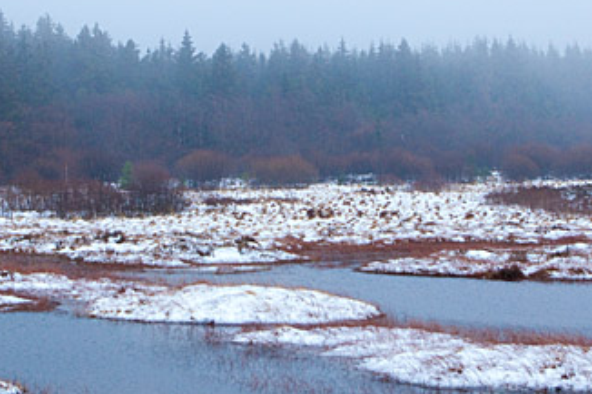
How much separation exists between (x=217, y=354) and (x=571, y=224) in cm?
4221

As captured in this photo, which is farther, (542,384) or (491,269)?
(491,269)

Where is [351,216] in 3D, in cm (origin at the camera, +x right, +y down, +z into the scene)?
(375, 130, 6870)

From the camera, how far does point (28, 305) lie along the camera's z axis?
32607 millimetres

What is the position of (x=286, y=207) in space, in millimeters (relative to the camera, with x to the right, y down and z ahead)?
(-758, 759, 75638)

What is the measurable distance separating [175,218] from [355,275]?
85.8 ft

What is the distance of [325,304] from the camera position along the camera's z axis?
31908mm

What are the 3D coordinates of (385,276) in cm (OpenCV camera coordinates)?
(375, 329, 4270)

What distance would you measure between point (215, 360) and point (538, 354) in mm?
7534

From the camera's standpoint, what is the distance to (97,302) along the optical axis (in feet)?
108

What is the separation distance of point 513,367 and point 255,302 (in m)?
10.3

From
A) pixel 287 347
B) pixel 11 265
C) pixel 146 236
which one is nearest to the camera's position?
pixel 287 347

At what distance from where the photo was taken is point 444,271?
43428 millimetres

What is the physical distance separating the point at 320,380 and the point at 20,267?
21.7 meters

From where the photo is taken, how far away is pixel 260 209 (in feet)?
244

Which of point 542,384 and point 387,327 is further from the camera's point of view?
point 387,327

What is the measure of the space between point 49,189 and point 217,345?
5343cm

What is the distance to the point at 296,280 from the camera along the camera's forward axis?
135ft

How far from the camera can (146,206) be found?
73.7 m

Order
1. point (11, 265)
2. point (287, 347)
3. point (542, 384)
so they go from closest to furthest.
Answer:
point (542, 384) < point (287, 347) < point (11, 265)

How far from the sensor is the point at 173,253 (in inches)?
1900

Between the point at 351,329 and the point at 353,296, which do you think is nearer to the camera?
the point at 351,329

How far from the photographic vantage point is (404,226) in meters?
63.2
